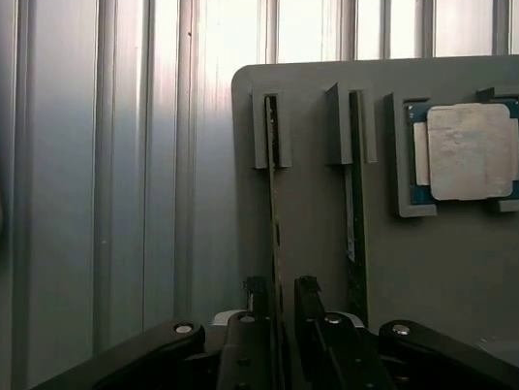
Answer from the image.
Is the square silver processor chip at pixel <473, 152> more than 100 mm in width?
Answer: No.
distance from camera to the square silver processor chip at pixel <473, 152> in mm?
Answer: 171 mm.
